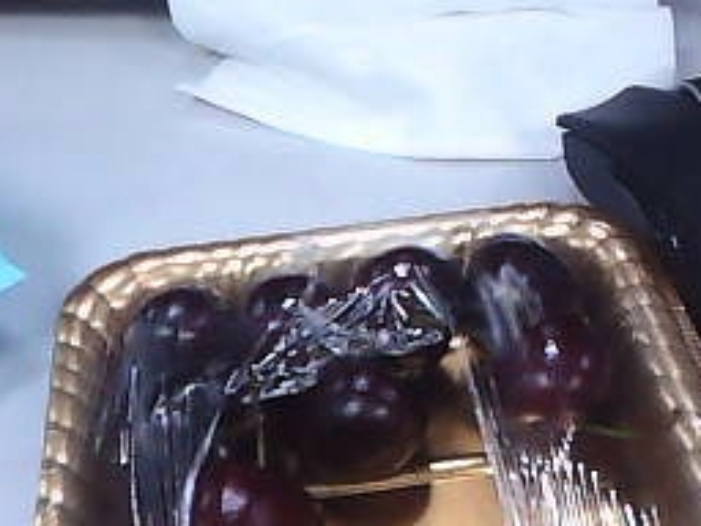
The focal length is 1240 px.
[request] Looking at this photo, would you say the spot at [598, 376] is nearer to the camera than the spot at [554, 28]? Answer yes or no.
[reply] Yes
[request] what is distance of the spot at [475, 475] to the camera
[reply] 26 centimetres
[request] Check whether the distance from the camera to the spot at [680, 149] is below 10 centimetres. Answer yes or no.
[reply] No
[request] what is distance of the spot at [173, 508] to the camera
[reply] 24 centimetres
